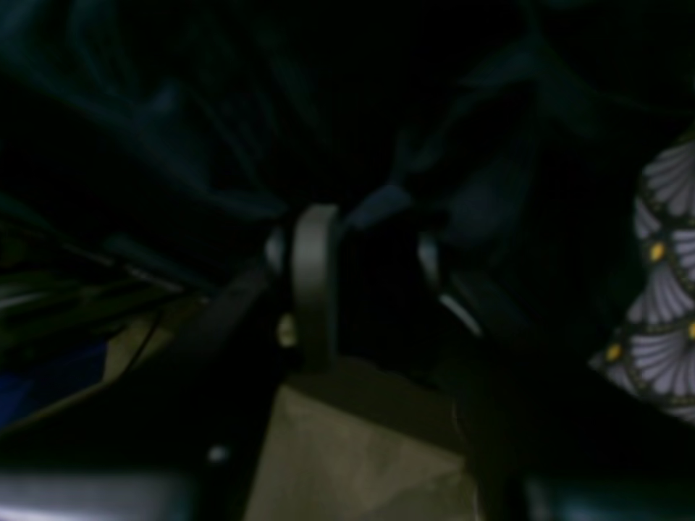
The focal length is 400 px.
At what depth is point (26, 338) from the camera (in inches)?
12.94

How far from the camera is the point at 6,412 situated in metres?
0.33

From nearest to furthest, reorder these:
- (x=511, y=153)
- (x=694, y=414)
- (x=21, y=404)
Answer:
1. (x=511, y=153)
2. (x=694, y=414)
3. (x=21, y=404)

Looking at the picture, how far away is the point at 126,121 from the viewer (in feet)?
0.42

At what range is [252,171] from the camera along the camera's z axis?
5.46 inches

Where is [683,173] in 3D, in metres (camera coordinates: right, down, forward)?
(0.114, -0.030, 0.128)

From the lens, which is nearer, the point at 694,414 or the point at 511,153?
the point at 511,153

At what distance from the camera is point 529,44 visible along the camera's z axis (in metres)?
0.10

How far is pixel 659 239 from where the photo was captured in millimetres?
133

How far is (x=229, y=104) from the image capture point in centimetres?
13.3

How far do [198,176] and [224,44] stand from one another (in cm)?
4.2

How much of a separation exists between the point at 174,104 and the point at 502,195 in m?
0.11

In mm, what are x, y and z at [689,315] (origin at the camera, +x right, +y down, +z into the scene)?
(121, 20, 134)

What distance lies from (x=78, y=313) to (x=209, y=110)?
0.32 m

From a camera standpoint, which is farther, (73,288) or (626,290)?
(73,288)

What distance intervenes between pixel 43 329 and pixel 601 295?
0.40 metres

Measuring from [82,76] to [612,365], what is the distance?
0.21 meters

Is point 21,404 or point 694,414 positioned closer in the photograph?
point 694,414

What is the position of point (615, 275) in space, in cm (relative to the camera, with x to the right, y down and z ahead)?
(9.3, 0.5, 13.3)

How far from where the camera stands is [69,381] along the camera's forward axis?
373mm

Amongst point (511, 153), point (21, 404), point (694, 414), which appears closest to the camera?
point (511, 153)

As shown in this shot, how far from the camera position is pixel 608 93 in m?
0.12
